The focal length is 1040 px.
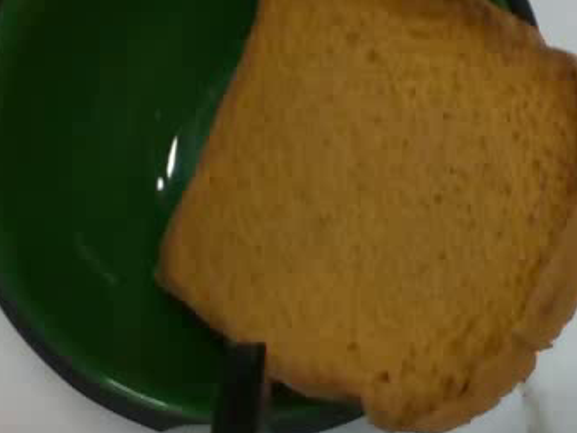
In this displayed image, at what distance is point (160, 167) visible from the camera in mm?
330

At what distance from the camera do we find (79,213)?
0.315 meters

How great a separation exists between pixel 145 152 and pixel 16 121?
0.044m

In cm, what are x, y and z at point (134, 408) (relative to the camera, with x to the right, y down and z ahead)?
(-4.2, 5.3, 28.6)

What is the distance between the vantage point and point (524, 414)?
0.308 m

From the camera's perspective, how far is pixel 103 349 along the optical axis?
0.295 metres

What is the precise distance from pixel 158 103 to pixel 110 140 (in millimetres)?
19

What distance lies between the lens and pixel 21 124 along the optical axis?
30.1cm

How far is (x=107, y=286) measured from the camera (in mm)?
312

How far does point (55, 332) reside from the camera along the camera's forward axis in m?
0.289

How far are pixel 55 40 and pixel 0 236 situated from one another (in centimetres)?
5.8

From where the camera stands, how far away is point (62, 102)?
0.310m

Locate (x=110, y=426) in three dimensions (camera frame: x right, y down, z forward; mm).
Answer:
(-56, 66, 326)

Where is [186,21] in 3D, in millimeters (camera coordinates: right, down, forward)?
(-31, -59, 318)

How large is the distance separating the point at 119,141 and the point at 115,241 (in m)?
0.031

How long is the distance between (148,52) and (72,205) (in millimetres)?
52

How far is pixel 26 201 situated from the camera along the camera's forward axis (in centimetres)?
30.3
